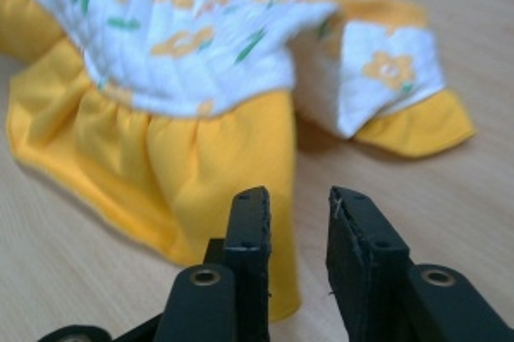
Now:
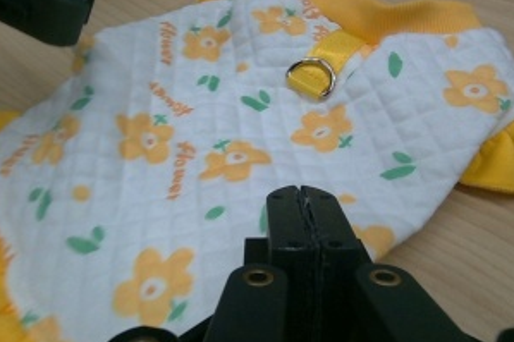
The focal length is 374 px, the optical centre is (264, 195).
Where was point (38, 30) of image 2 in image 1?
moved
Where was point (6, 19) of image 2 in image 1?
moved
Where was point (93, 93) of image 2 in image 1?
hidden
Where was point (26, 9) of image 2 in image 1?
moved
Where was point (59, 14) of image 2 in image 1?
moved
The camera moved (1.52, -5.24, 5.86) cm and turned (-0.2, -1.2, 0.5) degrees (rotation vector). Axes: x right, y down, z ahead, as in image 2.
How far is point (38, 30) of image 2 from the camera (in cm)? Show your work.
Same point in image 1: it moved, so can't triangulate
Depth by eye ≈ 14.9 cm
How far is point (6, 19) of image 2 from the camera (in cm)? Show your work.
Same point in image 1: it moved, so can't triangulate
Depth by eye ≈ 14.5 cm
